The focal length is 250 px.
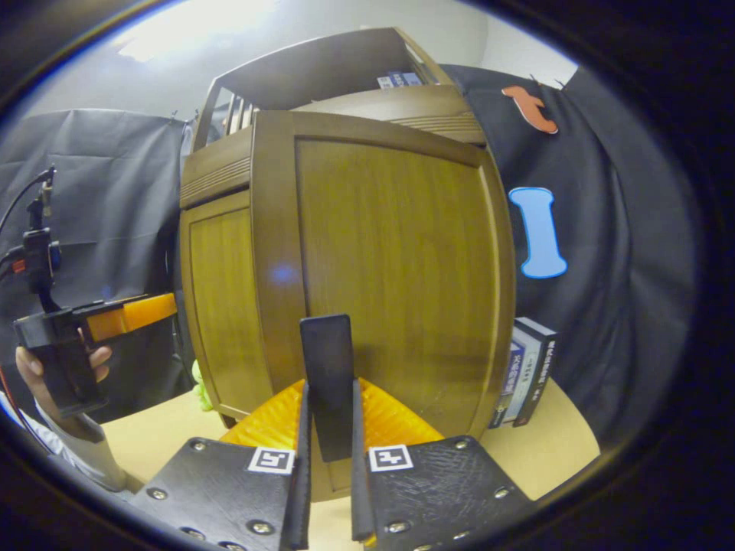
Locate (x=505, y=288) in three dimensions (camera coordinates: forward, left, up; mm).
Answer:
(249, -160, -15)

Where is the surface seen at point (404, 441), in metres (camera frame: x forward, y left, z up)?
(0.075, -0.018, -0.074)

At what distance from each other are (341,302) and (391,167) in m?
0.135

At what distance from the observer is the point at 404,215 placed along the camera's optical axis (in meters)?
0.196

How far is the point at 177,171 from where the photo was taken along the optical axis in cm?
66.9

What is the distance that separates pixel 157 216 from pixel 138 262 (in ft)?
0.761

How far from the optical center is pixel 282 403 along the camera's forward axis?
10.5 cm

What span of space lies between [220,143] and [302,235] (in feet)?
1.240

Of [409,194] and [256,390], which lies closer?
[409,194]

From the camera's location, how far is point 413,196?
0.200m

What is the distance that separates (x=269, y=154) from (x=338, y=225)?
0.082 metres

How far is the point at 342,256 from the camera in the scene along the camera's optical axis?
6.93 inches

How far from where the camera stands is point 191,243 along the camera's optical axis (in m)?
0.359

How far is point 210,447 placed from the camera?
5.1 centimetres

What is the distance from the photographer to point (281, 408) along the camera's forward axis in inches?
3.91

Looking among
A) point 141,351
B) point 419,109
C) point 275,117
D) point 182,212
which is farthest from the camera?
point 141,351

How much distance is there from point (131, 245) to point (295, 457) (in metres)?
1.043

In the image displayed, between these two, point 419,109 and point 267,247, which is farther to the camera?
point 419,109

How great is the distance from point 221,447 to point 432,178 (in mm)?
256

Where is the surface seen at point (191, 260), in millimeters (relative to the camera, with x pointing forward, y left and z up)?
(364, 320, 34)

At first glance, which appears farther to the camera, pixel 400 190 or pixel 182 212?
pixel 182 212

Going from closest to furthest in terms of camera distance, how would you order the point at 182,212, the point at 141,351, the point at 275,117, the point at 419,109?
the point at 275,117
the point at 419,109
the point at 182,212
the point at 141,351

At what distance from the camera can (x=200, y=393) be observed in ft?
1.611
